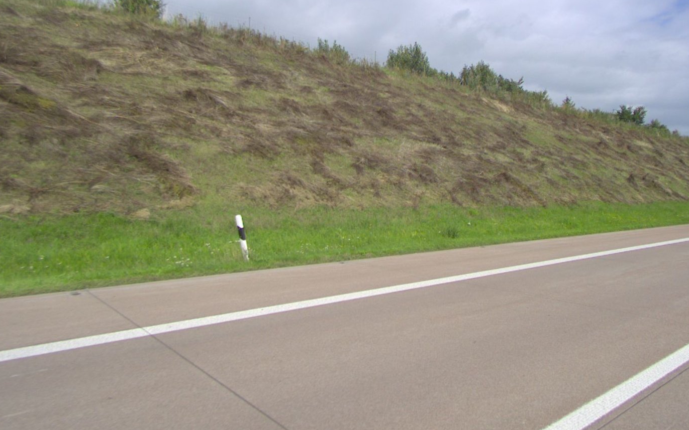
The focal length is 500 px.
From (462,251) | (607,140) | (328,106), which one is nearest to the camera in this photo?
(462,251)

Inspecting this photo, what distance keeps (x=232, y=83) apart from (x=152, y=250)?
12.7 m

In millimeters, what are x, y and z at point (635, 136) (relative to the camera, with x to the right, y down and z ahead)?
(32636, -8437, 55019)

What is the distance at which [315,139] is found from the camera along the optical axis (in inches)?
812

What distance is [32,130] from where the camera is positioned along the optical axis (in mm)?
13865

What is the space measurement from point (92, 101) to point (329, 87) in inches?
532

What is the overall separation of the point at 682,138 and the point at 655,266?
77.4m

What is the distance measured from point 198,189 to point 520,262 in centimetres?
918

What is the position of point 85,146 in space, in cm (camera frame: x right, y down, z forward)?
(-740, -191, 1429)

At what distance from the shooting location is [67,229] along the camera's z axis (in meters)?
11.4

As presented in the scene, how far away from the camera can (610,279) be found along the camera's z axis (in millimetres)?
8430

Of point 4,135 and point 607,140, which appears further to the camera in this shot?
point 607,140

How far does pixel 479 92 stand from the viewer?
40743 millimetres

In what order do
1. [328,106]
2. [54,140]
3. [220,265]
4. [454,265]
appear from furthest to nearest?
[328,106] → [54,140] → [454,265] → [220,265]

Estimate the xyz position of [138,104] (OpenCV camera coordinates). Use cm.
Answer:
(-712, -371, 1724)

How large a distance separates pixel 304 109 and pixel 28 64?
10731 mm

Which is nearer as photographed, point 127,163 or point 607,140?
point 127,163

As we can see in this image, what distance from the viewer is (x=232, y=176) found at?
16.0 metres

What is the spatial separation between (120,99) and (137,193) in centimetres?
518

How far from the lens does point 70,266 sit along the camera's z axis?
975cm

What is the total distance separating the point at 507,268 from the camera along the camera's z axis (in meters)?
9.98

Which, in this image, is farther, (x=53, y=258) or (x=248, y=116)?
(x=248, y=116)

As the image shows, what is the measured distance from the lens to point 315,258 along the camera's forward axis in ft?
34.2
